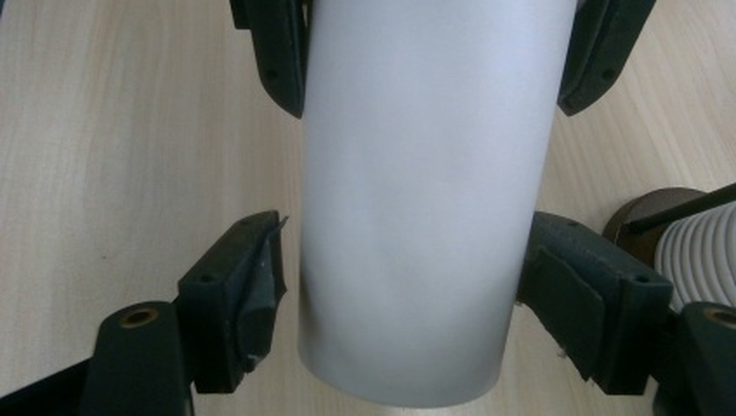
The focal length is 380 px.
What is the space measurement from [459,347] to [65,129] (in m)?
0.201

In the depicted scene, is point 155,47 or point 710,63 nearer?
point 155,47

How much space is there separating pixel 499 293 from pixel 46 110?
21.7cm

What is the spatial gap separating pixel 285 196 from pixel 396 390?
0.403 feet

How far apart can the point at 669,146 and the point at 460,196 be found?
24.2cm

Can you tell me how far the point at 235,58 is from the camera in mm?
204

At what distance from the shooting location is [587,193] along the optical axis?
0.210 meters

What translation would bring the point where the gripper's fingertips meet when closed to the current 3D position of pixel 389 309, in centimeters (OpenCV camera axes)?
(-0.4, 1.4, -3.7)

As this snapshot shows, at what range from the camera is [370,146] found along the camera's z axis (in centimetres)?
7.1

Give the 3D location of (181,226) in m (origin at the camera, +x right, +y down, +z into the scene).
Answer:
(-0.085, 0.008, 0.172)

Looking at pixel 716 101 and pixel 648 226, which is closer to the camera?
pixel 648 226

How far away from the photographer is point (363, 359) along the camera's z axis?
0.079m

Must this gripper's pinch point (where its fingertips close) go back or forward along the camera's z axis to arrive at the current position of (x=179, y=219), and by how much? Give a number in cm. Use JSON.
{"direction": "forward", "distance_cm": 6.0}

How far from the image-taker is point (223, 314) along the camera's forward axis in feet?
0.199

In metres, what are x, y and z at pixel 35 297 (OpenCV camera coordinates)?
(-0.136, 0.036, 0.154)

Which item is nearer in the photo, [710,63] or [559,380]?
[559,380]

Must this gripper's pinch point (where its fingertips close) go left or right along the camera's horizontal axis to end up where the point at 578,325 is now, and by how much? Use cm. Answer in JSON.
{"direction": "right", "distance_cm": 2.9}

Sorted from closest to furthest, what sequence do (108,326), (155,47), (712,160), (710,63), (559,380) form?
(108,326) < (559,380) < (155,47) < (712,160) < (710,63)

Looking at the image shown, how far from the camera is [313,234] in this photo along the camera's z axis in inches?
3.24

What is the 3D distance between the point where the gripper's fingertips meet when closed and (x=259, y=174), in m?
0.099

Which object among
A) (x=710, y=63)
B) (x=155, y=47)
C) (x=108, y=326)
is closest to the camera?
(x=108, y=326)

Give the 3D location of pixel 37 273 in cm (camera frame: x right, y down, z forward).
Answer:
(-13.8, 2.7, 15.7)

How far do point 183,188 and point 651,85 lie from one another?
0.288 m

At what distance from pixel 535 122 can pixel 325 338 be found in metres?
0.060

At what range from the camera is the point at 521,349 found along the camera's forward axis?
7.00 inches

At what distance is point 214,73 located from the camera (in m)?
0.199

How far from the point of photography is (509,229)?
0.236 feet
